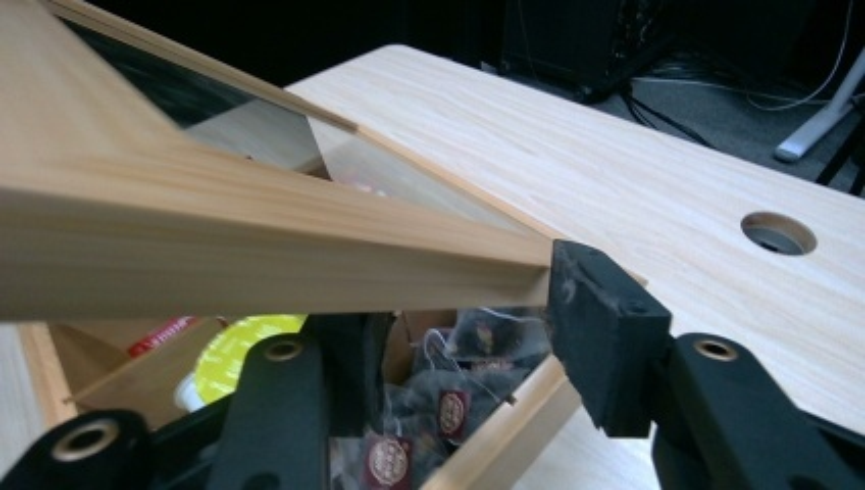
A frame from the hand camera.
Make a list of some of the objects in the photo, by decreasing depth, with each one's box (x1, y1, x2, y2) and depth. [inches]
1. red packet: [126, 316, 196, 357], 9.1 in
2. yellow round lid container: [194, 314, 306, 404], 7.7 in
3. red packet: [437, 390, 471, 441], 7.5 in
4. red packet: [363, 435, 412, 490], 6.8 in

